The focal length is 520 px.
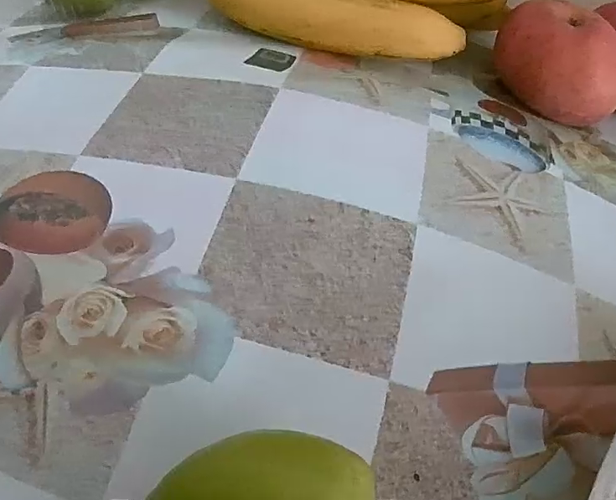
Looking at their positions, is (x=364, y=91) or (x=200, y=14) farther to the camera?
(x=200, y=14)

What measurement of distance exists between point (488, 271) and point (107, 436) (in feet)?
0.438

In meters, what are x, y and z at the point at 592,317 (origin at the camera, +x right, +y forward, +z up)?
(0.105, 0.168, -0.018)

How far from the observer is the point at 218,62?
23.6cm

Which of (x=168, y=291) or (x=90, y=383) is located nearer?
(x=90, y=383)

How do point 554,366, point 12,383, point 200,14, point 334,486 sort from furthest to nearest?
1. point 200,14
2. point 554,366
3. point 12,383
4. point 334,486

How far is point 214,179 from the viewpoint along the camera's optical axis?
0.604 feet

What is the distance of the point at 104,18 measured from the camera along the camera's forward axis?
27.3 cm

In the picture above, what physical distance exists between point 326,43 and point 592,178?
142 mm

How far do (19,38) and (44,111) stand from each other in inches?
3.86

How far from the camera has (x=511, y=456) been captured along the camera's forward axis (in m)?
0.133

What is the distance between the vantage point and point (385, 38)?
0.236 metres

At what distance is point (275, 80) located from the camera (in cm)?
22.7

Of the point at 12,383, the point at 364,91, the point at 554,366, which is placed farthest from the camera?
the point at 364,91

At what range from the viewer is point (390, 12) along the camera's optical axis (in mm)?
234

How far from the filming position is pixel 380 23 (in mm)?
234

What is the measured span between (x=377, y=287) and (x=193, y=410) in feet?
0.226

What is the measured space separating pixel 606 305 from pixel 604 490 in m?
0.093

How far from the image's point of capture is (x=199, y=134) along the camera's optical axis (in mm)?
199

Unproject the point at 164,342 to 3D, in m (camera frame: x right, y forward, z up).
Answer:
(-0.042, 0.143, -0.026)

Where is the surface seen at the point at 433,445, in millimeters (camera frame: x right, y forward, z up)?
(36, 132, -52)

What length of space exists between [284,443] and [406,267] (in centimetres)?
8.7

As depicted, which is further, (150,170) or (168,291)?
(150,170)
